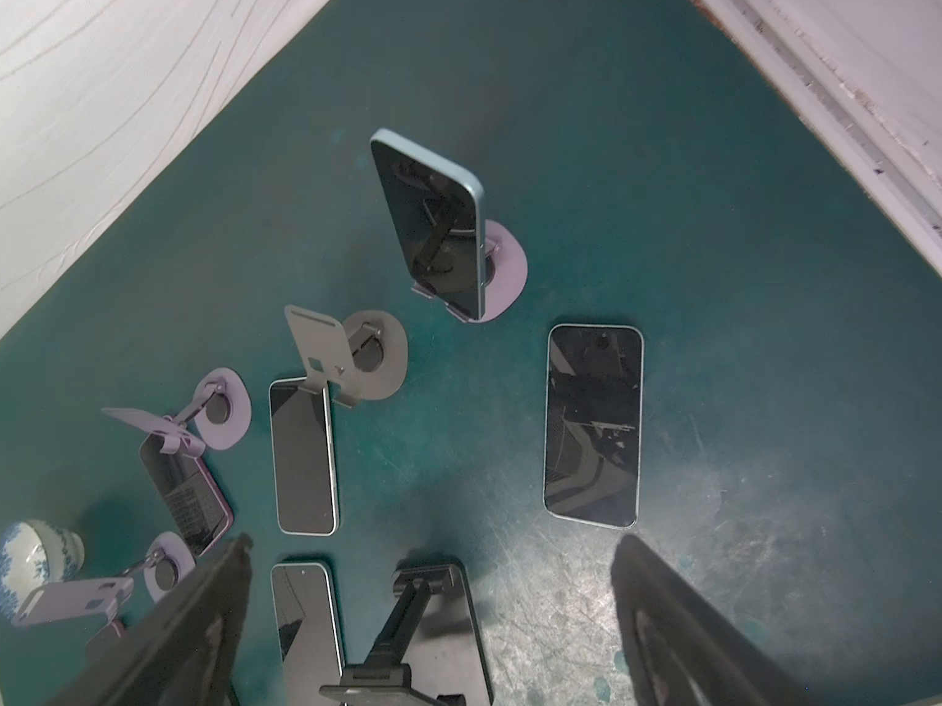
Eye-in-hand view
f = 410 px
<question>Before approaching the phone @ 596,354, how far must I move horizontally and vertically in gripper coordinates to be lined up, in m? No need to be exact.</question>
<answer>0.14 meters to the right; 0.08 meters down</answer>
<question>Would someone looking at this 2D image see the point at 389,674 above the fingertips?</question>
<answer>no</answer>
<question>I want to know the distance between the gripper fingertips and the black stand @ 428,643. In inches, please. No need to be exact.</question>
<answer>14 inches</answer>
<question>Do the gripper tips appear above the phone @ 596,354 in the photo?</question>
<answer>no</answer>
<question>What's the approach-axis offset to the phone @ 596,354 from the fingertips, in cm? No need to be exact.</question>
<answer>23 centimeters</answer>
